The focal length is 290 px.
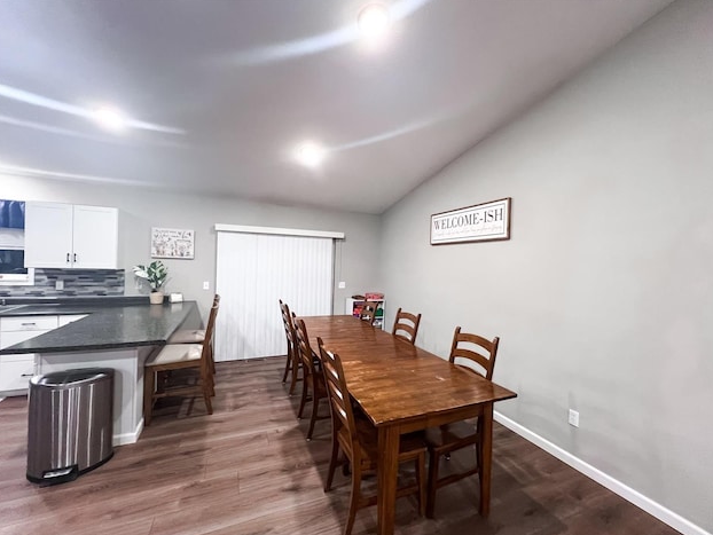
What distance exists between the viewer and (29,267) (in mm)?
3059

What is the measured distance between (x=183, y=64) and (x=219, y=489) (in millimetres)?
2678

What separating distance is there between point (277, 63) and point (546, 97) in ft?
7.00

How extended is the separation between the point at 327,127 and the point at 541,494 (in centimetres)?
317

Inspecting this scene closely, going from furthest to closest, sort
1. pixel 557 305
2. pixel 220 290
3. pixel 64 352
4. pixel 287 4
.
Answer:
1. pixel 220 290
2. pixel 557 305
3. pixel 64 352
4. pixel 287 4

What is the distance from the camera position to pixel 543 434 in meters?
2.28

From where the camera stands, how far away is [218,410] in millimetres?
2683

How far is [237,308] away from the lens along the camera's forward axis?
4.10 m

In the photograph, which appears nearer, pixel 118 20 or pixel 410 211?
pixel 118 20

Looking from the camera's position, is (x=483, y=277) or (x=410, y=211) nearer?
(x=483, y=277)

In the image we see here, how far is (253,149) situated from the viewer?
2908 millimetres

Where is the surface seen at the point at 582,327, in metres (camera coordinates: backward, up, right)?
(-2.06, -0.43, 1.65)

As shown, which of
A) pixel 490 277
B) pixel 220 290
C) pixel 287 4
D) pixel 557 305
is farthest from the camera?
pixel 220 290

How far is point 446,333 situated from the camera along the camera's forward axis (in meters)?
3.37

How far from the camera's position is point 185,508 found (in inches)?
63.8

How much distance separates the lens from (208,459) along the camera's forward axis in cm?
202

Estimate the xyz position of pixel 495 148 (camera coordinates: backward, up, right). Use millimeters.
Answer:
(-2772, 1163, 1361)

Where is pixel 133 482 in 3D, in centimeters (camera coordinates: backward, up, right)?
(-180, -134, -139)

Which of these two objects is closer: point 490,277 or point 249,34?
point 249,34

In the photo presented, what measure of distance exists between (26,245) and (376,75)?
383 centimetres

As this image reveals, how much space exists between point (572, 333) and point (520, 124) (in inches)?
72.3

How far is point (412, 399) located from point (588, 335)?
1505mm

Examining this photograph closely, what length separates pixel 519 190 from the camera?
8.32ft
